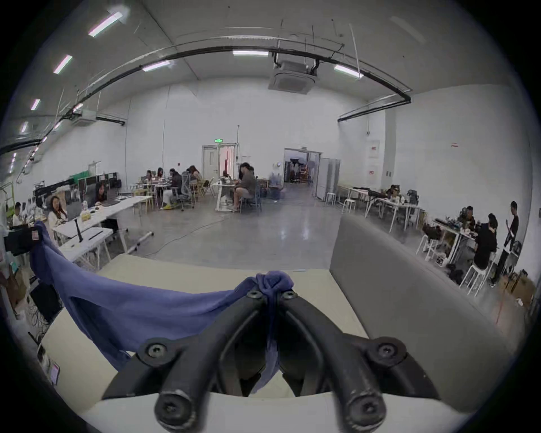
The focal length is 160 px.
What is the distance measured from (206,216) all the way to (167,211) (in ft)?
4.598

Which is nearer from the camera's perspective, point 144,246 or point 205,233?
point 144,246

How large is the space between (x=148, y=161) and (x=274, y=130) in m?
5.884

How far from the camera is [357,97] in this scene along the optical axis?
5766 mm

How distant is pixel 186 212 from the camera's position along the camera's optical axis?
398.5 centimetres

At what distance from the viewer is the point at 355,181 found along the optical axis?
718.7 cm

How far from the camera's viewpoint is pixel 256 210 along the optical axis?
15.052 ft

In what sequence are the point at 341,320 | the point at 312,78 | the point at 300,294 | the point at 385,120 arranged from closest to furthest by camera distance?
the point at 341,320
the point at 300,294
the point at 312,78
the point at 385,120

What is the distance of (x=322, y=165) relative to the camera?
634.9 cm

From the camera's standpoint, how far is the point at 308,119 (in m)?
6.077

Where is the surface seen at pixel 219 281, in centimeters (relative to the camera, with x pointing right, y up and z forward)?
(-36.2, -45.8, 103.9)

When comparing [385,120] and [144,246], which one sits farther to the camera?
[385,120]

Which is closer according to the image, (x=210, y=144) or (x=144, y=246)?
(x=144, y=246)

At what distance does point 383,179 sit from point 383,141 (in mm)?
1765

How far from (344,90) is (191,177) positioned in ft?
24.730

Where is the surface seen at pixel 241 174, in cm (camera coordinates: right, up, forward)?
(-76.4, 110.8, 405.0)

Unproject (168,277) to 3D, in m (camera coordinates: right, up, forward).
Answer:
(-0.761, -0.450, 0.983)

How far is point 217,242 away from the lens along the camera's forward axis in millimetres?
2614

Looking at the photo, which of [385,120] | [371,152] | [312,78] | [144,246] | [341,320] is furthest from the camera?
[371,152]

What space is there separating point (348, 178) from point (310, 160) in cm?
205.1

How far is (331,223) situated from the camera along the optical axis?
394.6cm

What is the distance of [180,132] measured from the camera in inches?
220.00

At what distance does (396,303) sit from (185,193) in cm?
473.8
